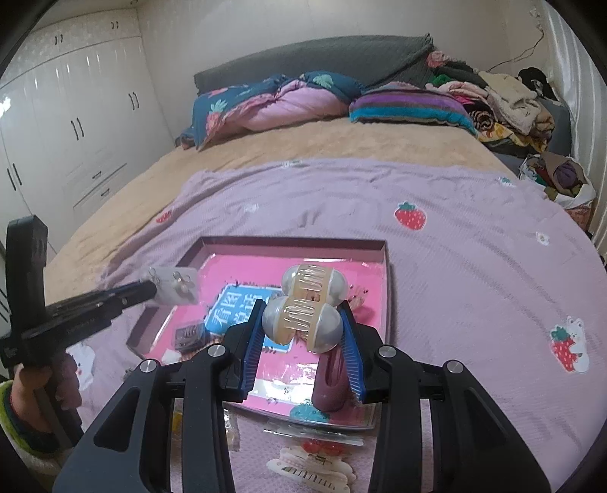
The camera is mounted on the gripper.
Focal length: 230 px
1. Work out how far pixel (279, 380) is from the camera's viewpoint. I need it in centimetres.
21.2 centimetres
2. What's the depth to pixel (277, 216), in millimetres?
436 millimetres
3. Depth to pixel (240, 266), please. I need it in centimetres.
35.6 centimetres
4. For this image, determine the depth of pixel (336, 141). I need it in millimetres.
768 millimetres
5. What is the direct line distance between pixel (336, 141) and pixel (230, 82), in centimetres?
160.8 centimetres
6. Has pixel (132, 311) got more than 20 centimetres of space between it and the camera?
Yes
